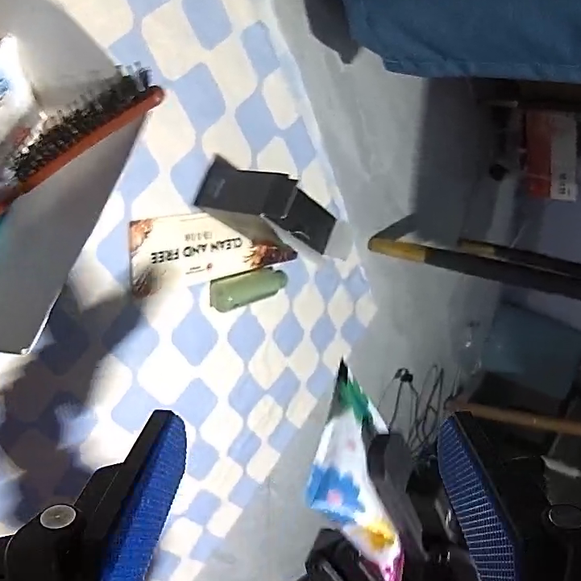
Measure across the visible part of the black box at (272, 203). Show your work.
Actual size: about 14.1 cm
Edges: (203, 177), (333, 226)
Size in pixels = sqrt((333 - 203)^2 + (226 - 177)^2) = 139 px
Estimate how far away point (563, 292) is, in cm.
64.9
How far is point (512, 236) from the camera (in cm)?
150.3
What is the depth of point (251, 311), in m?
0.60
